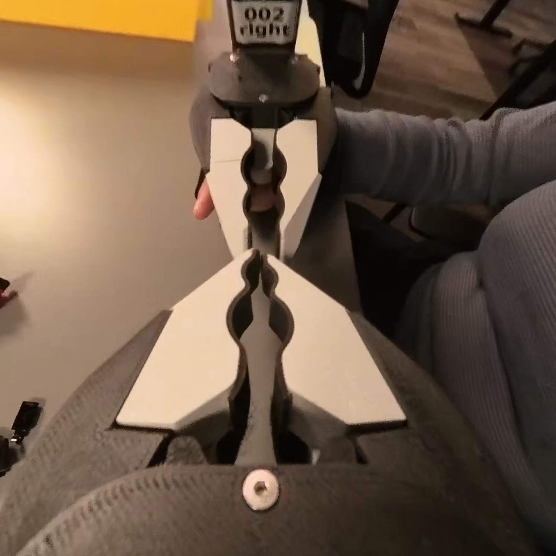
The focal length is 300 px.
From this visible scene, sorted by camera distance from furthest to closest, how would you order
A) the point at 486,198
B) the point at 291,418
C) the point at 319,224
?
1. the point at 486,198
2. the point at 319,224
3. the point at 291,418

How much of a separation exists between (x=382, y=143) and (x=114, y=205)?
267mm

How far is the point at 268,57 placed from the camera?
0.20 meters

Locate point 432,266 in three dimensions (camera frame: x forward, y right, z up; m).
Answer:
(0.429, 0.215, 0.015)

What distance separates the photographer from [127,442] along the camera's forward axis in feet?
0.19

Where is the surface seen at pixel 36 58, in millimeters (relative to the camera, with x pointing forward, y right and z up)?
(299, -246, 222)

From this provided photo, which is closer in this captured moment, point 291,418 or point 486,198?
point 291,418

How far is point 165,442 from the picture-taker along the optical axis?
59 millimetres

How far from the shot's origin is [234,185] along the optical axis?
17.0 cm

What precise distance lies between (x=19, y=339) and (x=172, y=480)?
0.684 ft

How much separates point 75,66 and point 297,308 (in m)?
0.38

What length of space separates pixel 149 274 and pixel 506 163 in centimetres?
38.5

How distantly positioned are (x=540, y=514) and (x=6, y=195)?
1.678 feet

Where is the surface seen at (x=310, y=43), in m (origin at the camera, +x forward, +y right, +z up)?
(0.458, 0.047, 0.347)

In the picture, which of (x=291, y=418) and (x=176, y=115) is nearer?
(x=291, y=418)

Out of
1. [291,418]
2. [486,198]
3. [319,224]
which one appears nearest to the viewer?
[291,418]

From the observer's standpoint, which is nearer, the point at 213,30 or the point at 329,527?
the point at 329,527

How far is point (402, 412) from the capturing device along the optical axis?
0.07 m

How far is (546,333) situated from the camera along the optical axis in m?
0.23

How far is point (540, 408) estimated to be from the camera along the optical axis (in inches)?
9.14

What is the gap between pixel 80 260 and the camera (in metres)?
0.22

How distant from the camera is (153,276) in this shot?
9.25 inches

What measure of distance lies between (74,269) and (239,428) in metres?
0.17
